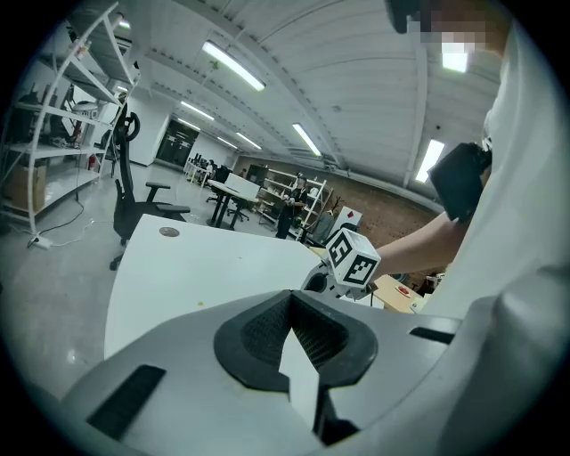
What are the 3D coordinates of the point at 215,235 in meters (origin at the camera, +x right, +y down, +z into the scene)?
(-0.252, 0.035, 0.433)

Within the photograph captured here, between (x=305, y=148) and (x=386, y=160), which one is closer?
(x=386, y=160)

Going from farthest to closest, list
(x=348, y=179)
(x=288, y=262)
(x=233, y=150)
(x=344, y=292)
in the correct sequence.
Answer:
(x=233, y=150) > (x=348, y=179) > (x=288, y=262) > (x=344, y=292)

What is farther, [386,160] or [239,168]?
[239,168]

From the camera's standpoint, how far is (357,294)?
0.232 metres

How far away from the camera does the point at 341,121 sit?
2176mm

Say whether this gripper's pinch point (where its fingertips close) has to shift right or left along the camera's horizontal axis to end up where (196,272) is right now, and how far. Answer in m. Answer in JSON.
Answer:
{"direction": "left", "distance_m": 0.200}

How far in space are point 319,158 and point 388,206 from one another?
2.536m

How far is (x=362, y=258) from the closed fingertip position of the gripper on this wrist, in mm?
144

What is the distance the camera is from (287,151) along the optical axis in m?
4.647

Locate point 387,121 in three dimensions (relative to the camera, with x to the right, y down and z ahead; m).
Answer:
(1.618, -1.685, 1.553)

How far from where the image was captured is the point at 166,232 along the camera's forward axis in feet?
0.965

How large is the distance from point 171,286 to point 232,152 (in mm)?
6444

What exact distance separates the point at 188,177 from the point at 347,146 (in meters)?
5.857

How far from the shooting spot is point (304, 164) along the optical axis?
4943 mm

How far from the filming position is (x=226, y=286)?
0.255 meters

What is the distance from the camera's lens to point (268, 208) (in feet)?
15.182

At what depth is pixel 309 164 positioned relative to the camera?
15.376 feet

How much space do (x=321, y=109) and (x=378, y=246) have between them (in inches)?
136.86

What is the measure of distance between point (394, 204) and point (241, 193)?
148.73 inches

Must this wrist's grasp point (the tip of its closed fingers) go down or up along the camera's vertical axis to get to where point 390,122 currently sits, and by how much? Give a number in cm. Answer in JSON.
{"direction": "up", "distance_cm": 172.0}

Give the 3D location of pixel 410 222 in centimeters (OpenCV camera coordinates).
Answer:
(316.7, -8.2, 279.0)

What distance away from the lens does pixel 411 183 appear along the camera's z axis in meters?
2.681

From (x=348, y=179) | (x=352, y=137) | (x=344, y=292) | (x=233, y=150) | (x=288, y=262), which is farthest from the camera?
(x=233, y=150)

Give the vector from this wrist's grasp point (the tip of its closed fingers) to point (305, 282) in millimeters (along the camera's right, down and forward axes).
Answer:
(34, 86, 201)

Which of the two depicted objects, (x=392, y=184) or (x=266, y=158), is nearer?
(x=392, y=184)

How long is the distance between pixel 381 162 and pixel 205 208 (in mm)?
4372
